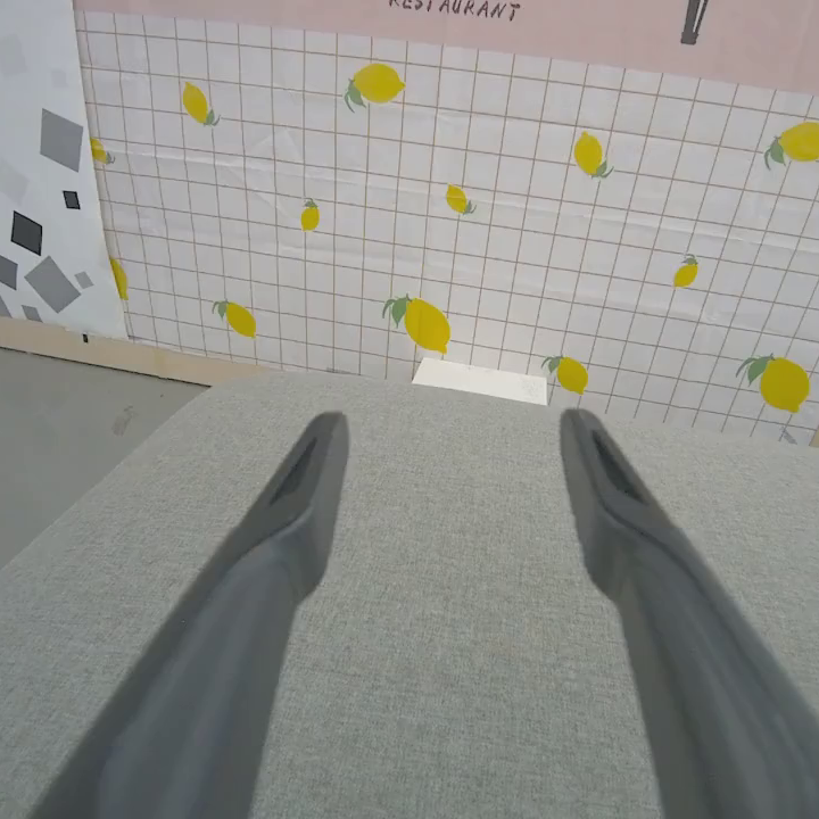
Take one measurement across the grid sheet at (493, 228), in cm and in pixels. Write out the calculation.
Actual size ≈ 45.4 cm
Endpoints: (474, 362), (518, 55)
Size in the image = √((518 − 474)² + (362 − 55)²) = 310 px
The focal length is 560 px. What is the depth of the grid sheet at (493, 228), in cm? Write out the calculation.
Depth = focal length × actual size / size in the image = 560 × 45.4 / 310 = 82.0 cm
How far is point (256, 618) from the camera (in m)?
0.072
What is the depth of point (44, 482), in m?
0.837
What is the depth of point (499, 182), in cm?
81.7
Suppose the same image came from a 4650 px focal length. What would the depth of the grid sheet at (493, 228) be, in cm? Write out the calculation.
Depth = focal length × actual size / size in the image = 4650 × 45.4 / 310 = 681.0 cm
